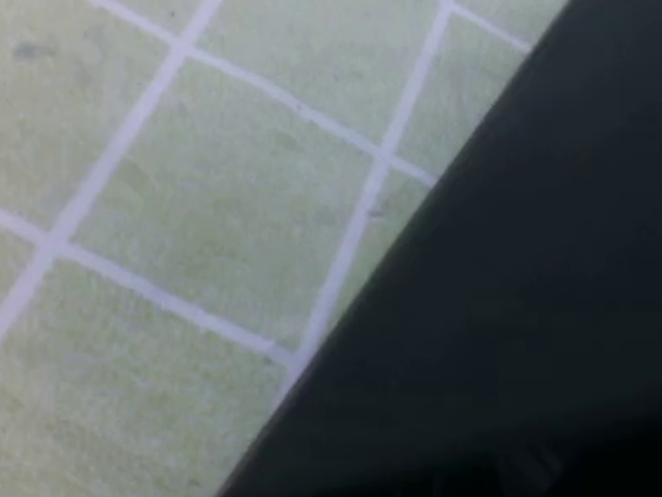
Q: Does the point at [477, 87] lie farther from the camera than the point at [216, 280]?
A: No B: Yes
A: B
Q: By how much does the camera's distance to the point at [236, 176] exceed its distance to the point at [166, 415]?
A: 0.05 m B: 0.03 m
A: B
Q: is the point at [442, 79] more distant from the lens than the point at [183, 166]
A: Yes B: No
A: A
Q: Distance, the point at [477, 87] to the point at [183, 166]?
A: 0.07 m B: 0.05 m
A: A
